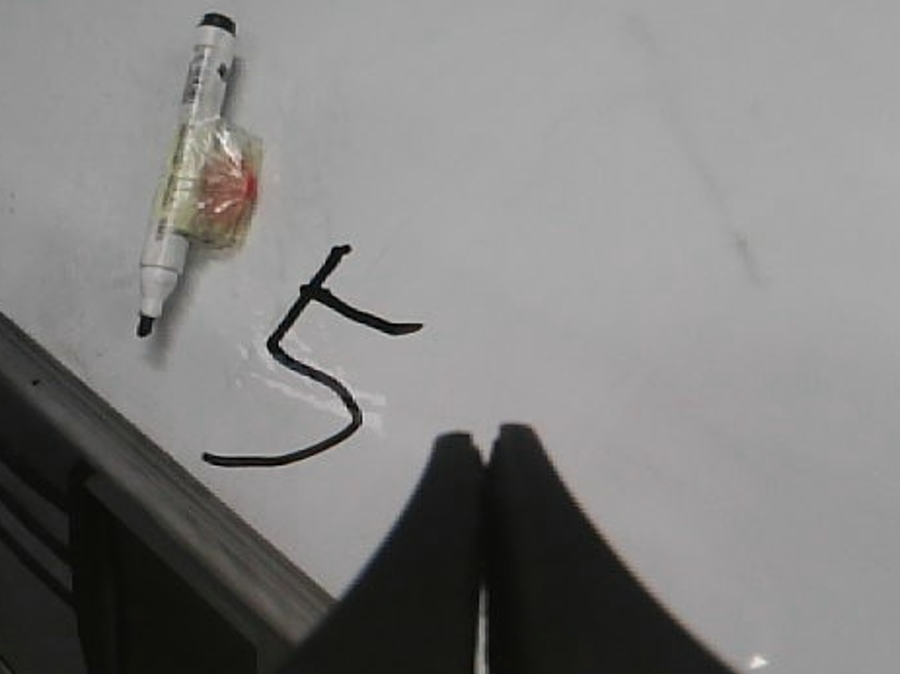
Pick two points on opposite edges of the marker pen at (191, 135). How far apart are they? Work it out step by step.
Real size ≈ 12.8 cm
Opposite edges: (145, 335), (220, 15)
Size in the image = √((220 - 145)² + (335 - 15)²) = 329 px
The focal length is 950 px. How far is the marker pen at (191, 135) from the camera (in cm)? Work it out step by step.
Distance = focal length · real size / size in the image = 950 · 12.8 / 329 = 37.0 cm
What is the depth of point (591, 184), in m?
0.32
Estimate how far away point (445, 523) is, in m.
0.09
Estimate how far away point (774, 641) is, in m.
0.26
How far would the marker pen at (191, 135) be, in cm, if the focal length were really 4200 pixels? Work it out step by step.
Distance = focal length · real size / size in the image = 4200 · 12.8 / 329 = 163.4 cm
